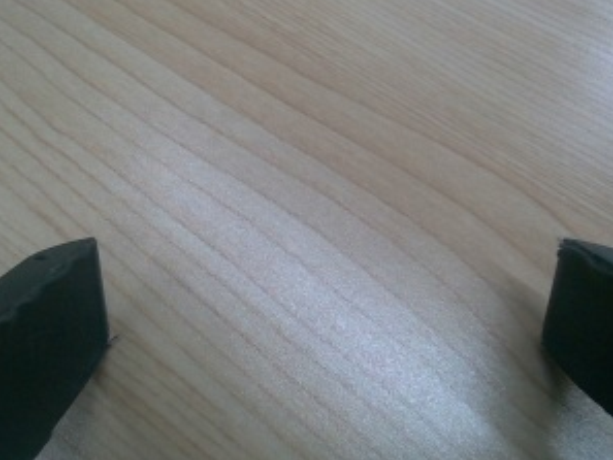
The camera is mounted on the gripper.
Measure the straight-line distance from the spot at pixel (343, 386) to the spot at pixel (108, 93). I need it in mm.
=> 100
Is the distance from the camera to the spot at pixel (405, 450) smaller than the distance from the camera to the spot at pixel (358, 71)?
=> Yes
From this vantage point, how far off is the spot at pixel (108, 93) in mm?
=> 124
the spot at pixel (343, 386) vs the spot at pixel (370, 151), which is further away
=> spot at pixel (370, 151)
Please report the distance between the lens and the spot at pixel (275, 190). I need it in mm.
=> 112
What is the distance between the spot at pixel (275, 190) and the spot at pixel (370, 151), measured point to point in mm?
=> 27
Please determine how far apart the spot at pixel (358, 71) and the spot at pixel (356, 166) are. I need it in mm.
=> 33
